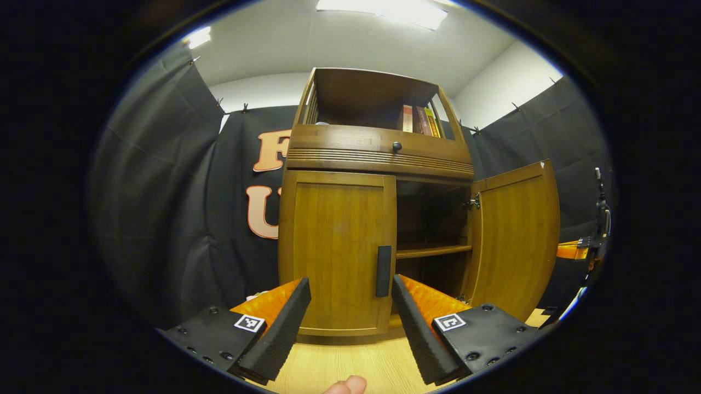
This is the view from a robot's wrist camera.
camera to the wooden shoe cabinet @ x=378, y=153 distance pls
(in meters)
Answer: 0.441
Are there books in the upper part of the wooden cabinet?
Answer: Yes, a few books.
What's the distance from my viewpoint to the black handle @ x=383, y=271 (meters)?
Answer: 0.361
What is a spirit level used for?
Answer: It is used to check whether a surface is perfectly horizontal or vertical.
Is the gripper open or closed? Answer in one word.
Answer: Open
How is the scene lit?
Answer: It is lit from above by bright ceiling lights.
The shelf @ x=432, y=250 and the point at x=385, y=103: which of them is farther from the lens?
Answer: point at x=385, y=103
